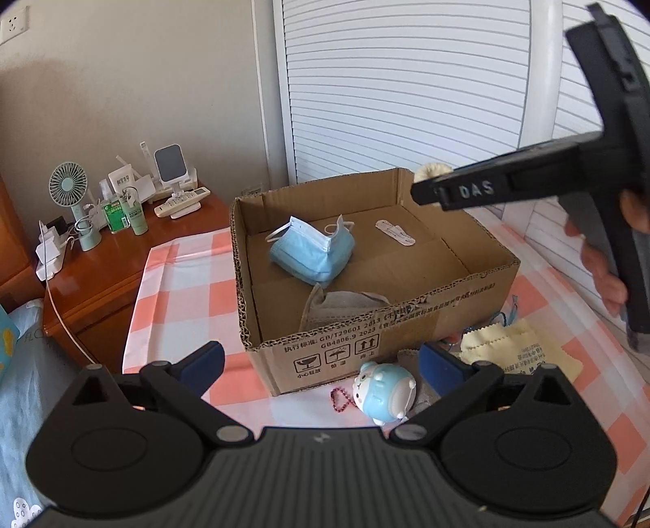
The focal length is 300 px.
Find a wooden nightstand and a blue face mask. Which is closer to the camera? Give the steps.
Wooden nightstand: pixel (96, 286), depth ≈ 44.6 cm
Blue face mask: pixel (315, 257), depth ≈ 29.8 cm
Comparison: 29.8 < 44.6
Closer: blue face mask
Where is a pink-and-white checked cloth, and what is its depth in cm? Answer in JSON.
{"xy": [186, 305], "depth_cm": 32.9}
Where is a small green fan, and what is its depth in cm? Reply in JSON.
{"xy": [68, 182], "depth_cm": 46.5}
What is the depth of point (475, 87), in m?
0.40
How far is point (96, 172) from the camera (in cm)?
63.2
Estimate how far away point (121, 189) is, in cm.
49.6
